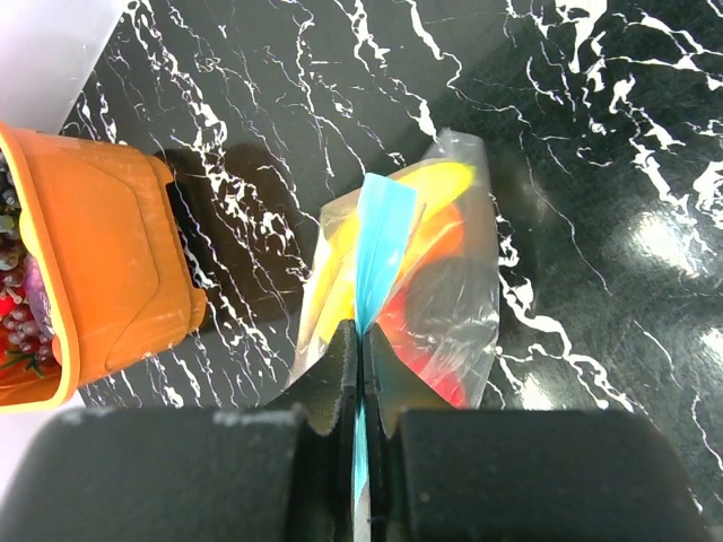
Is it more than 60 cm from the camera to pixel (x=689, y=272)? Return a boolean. False
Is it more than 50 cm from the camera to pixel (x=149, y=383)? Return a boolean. True
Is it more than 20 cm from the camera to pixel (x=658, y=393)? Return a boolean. True
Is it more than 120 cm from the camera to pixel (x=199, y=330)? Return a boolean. False
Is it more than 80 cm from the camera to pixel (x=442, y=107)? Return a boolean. False
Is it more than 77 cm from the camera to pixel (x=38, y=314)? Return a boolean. False
